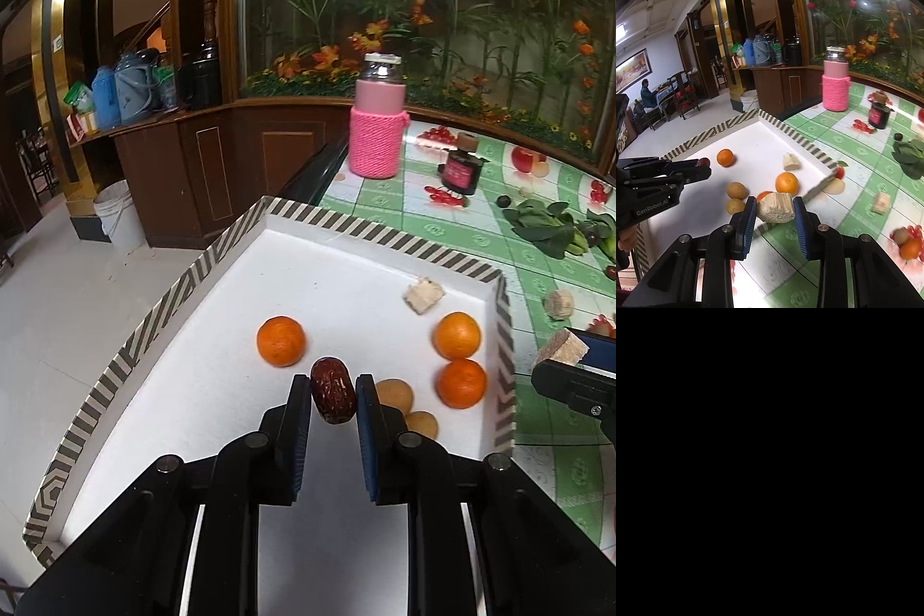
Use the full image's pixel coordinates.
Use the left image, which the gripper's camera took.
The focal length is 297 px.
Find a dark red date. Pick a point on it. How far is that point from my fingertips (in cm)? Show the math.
Where the fingertips would meet: at (331, 384), depth ≈ 13.1 cm
Dark red date: at (333, 396), depth ≈ 11.0 cm
Forward = object depth − fingertip depth = 11.0 − 13.1 = -2.1 cm
Right of the fingertips ≈ 0.1 cm
Down from the fingertips ≈ 0.0 cm
Distance = √(forward² + right² + down²) = √((-2.1)² + 0.1² + 0.0²) = 2.1 cm
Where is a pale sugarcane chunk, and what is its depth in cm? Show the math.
Location: (424, 295)
Opposite edges: (409, 307), (436, 282)
Size in pixels = √((436 − 409)² + (307 − 282)²) = 37 px
True size ≈ 2.8 cm
Depth = focal length × true size ÷ size in pixels = 297 × 2.8 ÷ 37 = 22.5 cm
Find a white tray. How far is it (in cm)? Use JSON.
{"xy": [346, 222], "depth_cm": 24.2}
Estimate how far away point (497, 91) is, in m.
0.856
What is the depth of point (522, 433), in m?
0.162
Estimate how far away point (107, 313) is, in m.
1.120
